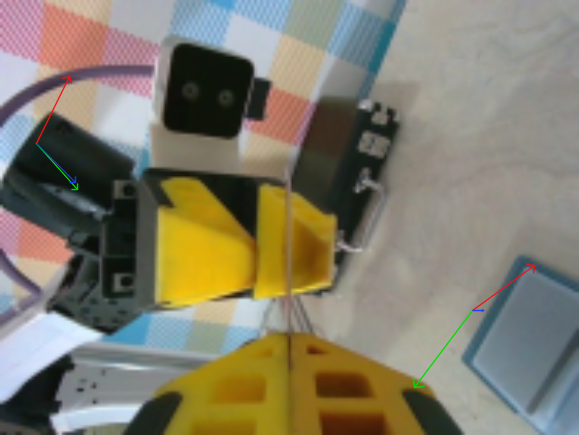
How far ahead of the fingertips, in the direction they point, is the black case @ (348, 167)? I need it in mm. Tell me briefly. Around 400 mm forward.
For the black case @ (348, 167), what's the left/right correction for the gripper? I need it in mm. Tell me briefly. Something like 83 mm right.
